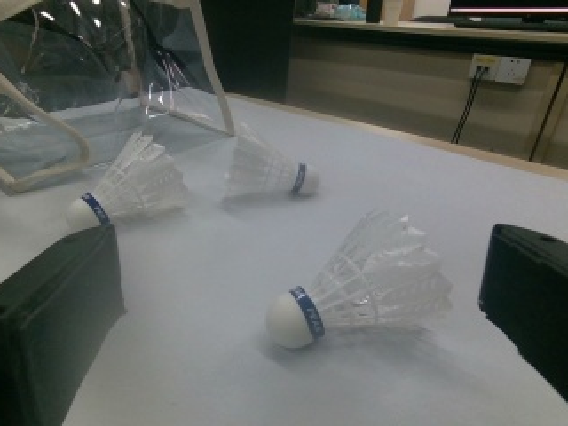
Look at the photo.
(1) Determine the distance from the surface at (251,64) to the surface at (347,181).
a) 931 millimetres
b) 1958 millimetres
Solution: a) 931 millimetres
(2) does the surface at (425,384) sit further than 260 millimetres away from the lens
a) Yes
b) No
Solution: b) No
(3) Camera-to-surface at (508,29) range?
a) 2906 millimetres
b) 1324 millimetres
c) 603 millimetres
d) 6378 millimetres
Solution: b) 1324 millimetres
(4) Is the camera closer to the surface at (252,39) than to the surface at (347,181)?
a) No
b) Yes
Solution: a) No
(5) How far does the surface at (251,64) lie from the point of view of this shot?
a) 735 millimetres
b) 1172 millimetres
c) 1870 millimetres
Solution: b) 1172 millimetres
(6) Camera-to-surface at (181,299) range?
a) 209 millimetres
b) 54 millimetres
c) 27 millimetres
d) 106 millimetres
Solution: a) 209 millimetres
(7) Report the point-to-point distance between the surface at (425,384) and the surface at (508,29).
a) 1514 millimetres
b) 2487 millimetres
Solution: a) 1514 millimetres
